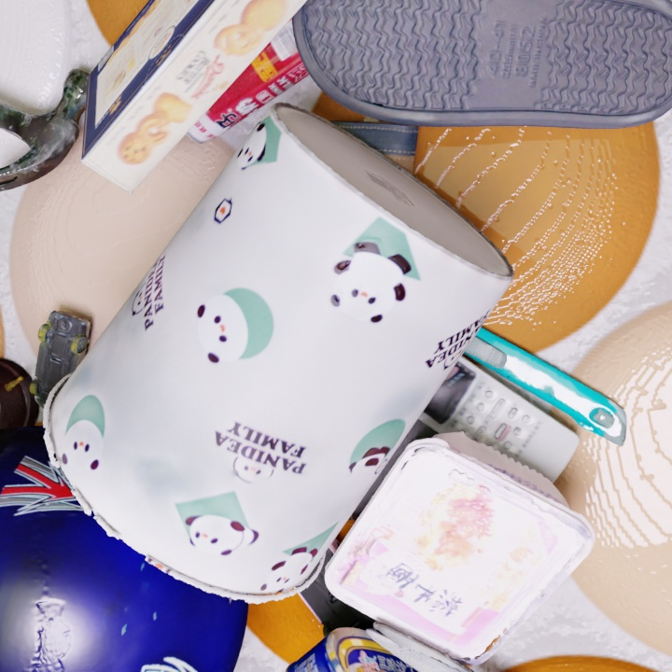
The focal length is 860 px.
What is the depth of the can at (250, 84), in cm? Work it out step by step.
Endpoints: (292, 27), (191, 137)
True size: about 11.5 cm
Apparent size = sqrt((292 - 191)^2 + (137 - 27)^2) = 149 px
Depth = focal length * true size / apparent size = 860 * 11.5 / 149 = 66.4 cm
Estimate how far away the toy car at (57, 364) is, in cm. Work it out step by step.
Endpoints: (57, 310), (42, 407)
True size: about 8.6 cm
Apparent size = sqrt((57 - 42)^2 + (407 - 310)^2) = 98 px
Depth = focal length * true size / apparent size = 860 * 8.6 / 98 = 75.5 cm
